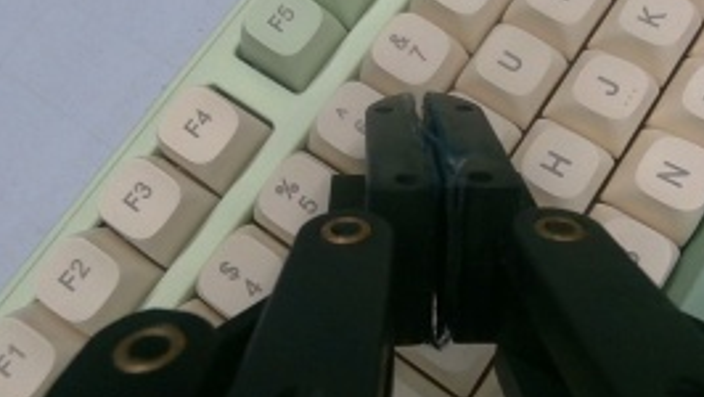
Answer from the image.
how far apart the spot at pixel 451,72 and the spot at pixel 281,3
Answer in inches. 1.5 in
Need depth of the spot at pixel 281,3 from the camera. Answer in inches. 4.8 in
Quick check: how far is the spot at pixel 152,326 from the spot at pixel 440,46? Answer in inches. 3.1 in
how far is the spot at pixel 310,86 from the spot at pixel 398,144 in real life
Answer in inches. 1.6 in
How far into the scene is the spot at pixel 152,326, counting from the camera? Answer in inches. 2.6 in
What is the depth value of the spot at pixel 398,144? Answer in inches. 3.6 in
